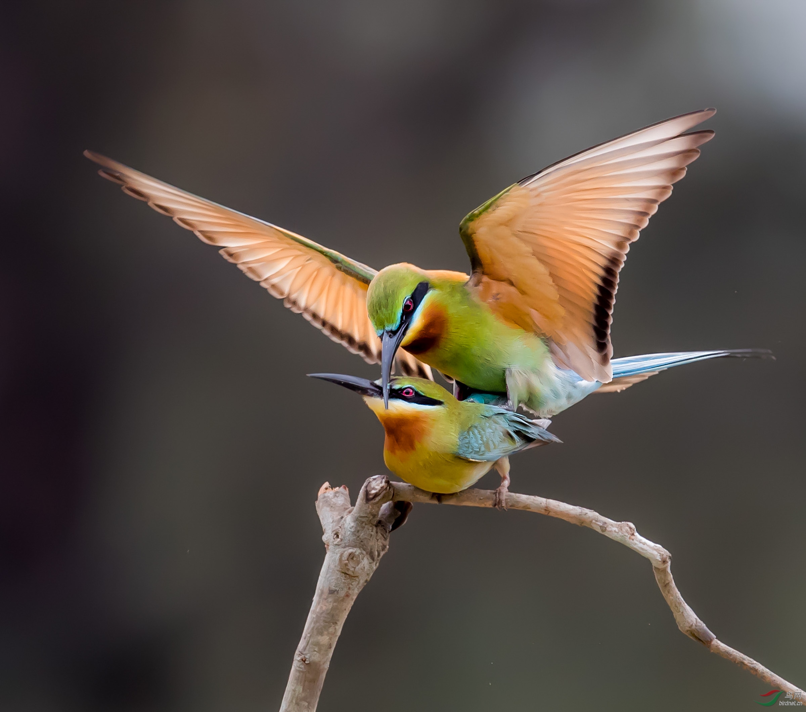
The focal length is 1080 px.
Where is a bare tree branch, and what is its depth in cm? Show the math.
Pixel: (621, 537)
Edges: (396, 482), (805, 695)
Span in pixels = sqrt((805 - 396)^2 + (695 - 482)^2) = 461 px
True span: about 21.6 cm
Depth = focal length * true span / span in pixels = 1080 * 21.6 / 461 = 50.6 cm
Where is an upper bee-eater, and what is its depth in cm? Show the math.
Pixel: (506, 288)
Edges: (105, 176), (714, 356)
Span in pixels = sqrt((714 - 105)^2 + (356 - 176)^2) = 635 px
True span: about 30.3 cm
Depth = focal length * true span / span in pixels = 1080 * 30.3 / 635 = 51.5 cm
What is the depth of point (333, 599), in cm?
50.5
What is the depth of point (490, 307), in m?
0.519
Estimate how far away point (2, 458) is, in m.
0.725
